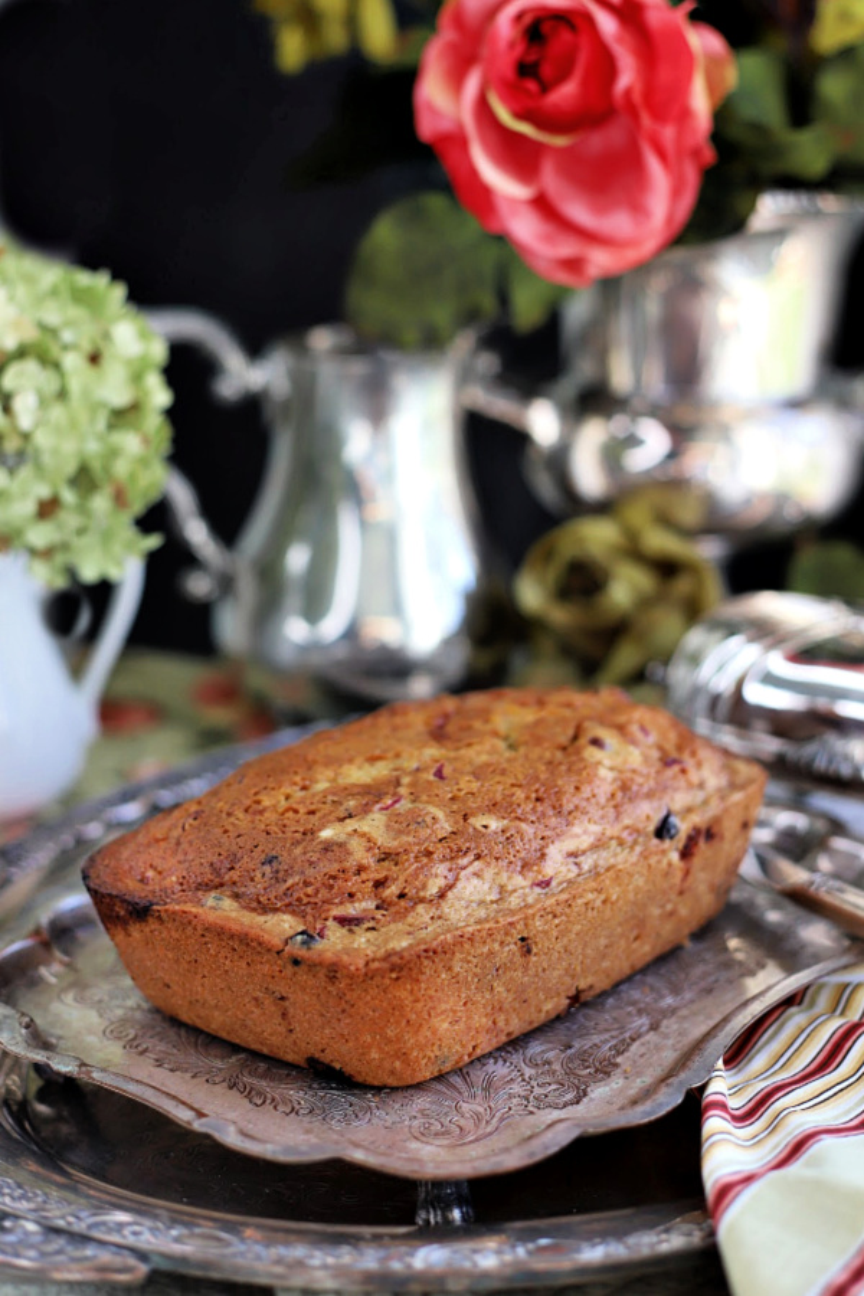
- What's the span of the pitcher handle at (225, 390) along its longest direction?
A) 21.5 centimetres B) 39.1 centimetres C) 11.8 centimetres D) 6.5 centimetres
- C
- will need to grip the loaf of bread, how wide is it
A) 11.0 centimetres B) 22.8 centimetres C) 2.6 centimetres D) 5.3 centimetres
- A
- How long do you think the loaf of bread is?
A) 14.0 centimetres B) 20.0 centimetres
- B
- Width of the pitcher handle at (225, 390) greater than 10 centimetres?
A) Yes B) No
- B
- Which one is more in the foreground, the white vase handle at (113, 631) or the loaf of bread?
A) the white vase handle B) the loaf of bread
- B
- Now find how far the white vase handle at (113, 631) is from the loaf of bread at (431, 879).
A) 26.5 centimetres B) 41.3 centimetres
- A
